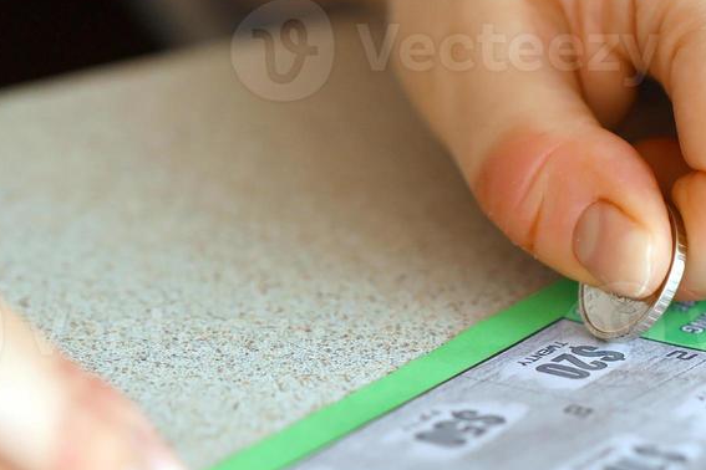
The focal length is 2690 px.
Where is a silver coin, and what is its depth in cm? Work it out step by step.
Location: (630, 308)
Opposite edges: (594, 335), (686, 253)
Apparent size = sqrt((686 - 594)**2 + (335 - 253)**2) = 123 px
Actual size ~ 1.7 cm
Distance = focal length * actual size / apparent size = 2690 * 1.7 / 123 = 37.2 cm
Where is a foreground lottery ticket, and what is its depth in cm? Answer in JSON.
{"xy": [636, 420], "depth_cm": 34.5}
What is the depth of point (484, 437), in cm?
34.0
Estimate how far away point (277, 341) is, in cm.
37.1
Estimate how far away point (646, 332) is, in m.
0.37
